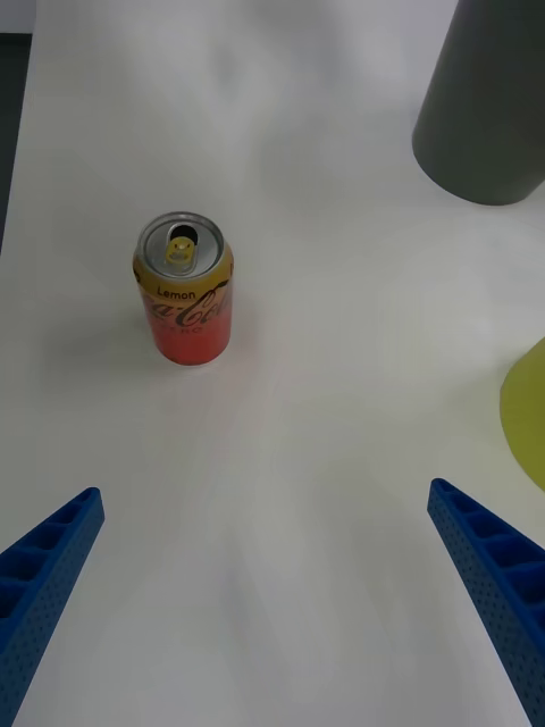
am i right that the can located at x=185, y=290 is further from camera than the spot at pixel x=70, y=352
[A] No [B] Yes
[A] No
